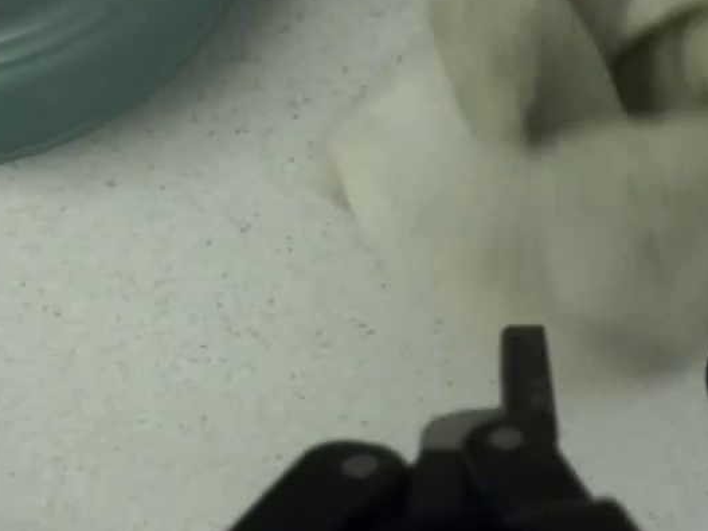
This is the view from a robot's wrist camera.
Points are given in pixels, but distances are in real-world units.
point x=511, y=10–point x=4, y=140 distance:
14.9 centimetres.
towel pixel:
x=610, y=179
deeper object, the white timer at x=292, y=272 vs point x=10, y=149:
Not in view.
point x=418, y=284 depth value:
33.3 centimetres.
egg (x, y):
No egg visible.
